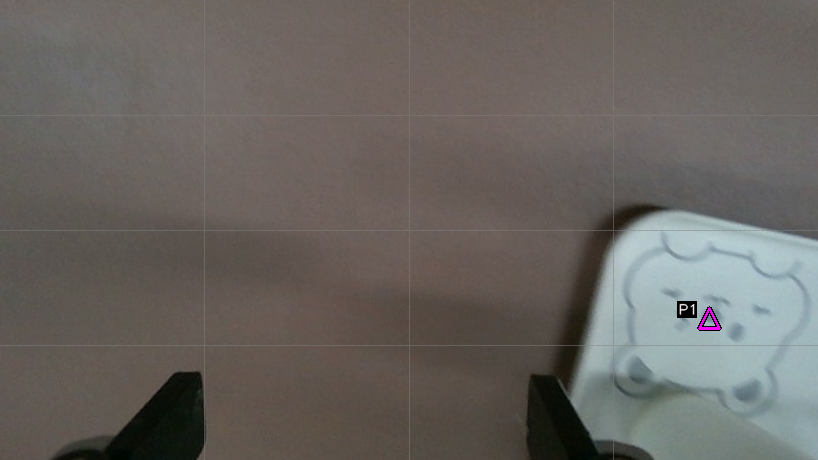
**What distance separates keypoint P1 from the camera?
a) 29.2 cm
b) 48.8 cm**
a

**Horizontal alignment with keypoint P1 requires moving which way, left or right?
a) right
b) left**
a

